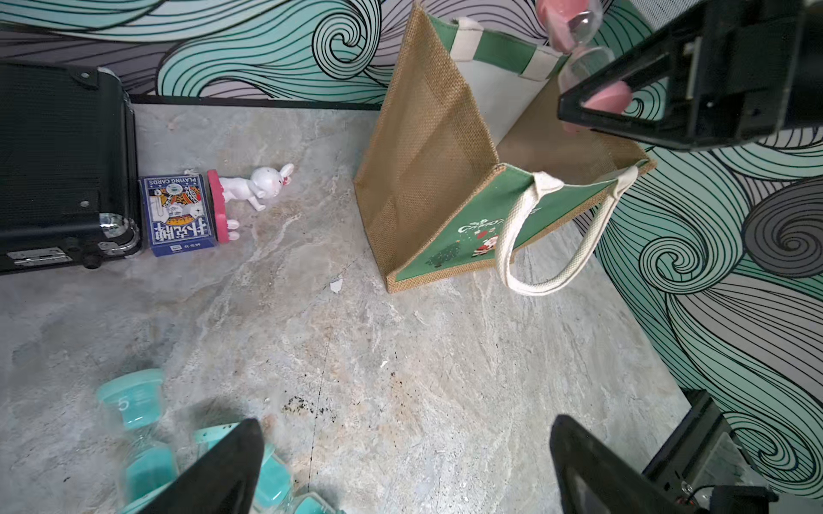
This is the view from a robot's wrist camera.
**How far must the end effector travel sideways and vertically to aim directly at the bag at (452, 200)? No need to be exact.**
45 mm right / 14 mm up

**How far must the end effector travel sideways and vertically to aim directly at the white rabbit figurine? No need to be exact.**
175 mm left / 9 mm up

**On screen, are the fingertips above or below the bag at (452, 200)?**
below

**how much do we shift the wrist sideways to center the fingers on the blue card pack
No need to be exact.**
250 mm left

